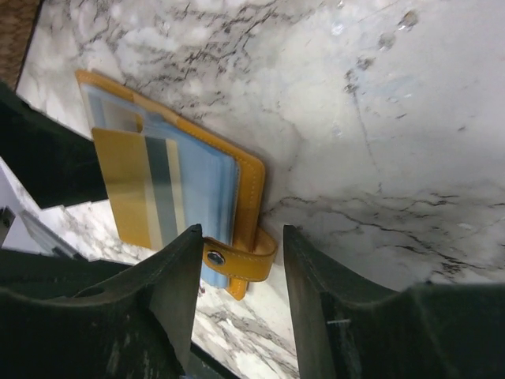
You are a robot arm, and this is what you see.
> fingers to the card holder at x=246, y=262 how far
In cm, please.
1.5 cm.
